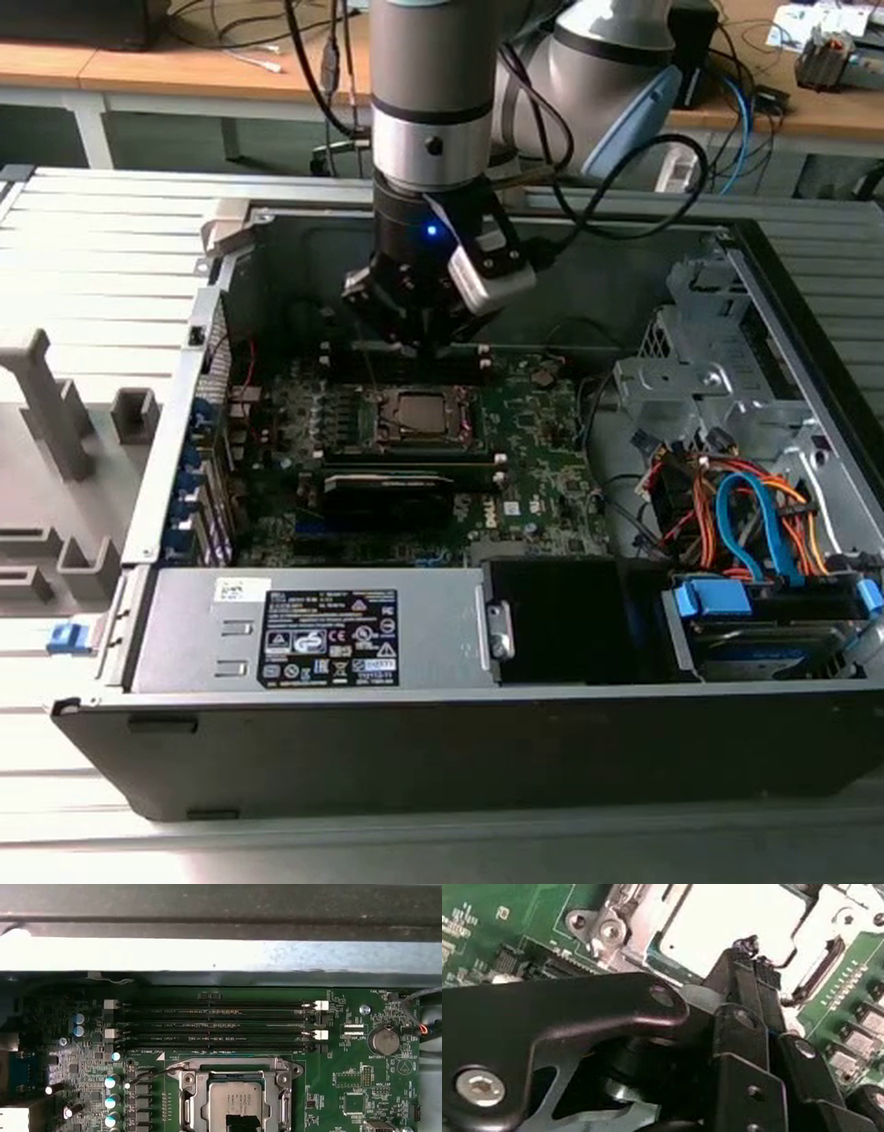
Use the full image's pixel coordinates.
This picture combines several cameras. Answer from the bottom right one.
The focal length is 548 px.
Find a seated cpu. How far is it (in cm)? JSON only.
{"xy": [737, 906], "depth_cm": 18.8}
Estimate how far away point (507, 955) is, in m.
0.190
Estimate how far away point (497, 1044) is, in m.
0.080
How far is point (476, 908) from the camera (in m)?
0.198
